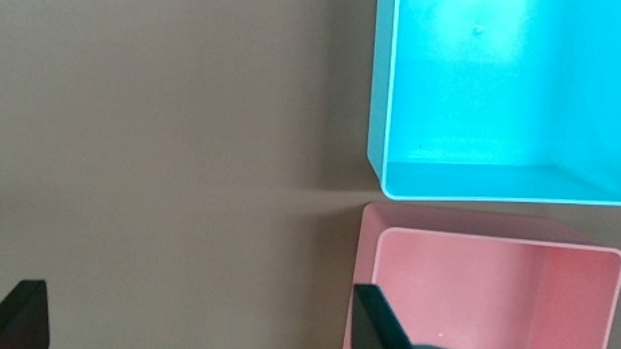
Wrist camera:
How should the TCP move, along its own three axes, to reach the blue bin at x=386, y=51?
15.5 cm right / 7.3 cm up / 34.1 cm forward
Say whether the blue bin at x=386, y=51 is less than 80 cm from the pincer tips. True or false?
True
